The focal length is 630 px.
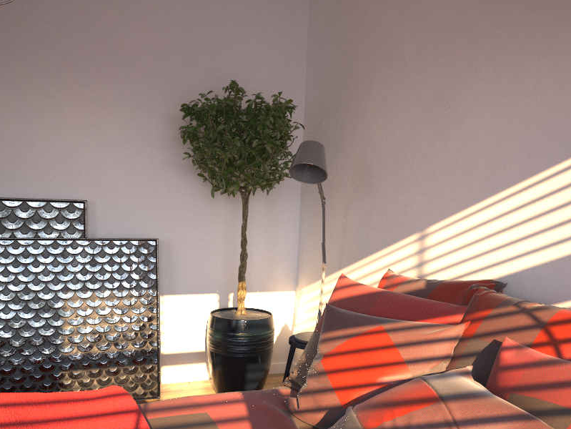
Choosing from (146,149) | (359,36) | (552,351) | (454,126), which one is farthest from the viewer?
(146,149)

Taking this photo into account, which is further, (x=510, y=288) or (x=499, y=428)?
(x=510, y=288)

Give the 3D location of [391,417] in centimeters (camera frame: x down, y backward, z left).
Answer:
(57, -173, -30)

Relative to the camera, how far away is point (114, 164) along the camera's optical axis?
4.10 m

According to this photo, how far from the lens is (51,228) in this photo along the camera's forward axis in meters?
3.87

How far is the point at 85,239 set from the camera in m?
3.88

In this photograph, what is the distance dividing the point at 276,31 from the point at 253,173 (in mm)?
1156

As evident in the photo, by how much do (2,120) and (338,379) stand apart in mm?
2674

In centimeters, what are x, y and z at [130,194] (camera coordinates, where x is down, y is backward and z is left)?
(-12, -414, 100)

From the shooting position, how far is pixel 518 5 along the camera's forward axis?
2.72m

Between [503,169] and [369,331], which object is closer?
[369,331]

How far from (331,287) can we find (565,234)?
1948mm

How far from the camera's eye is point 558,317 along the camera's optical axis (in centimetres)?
212

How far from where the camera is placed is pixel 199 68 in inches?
169

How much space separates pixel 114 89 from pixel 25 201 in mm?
884

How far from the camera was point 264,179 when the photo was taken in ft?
12.6

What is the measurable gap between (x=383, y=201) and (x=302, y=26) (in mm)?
1622

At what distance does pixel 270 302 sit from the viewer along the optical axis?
4.59m

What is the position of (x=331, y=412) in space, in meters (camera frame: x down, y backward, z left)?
(0.71, -2.22, -0.16)

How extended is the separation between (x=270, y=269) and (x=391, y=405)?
2.82 m

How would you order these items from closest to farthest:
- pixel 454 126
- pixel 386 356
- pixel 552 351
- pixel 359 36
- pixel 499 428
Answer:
pixel 499 428 < pixel 552 351 < pixel 386 356 < pixel 454 126 < pixel 359 36

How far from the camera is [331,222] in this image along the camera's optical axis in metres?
4.19

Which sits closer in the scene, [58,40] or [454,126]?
[454,126]
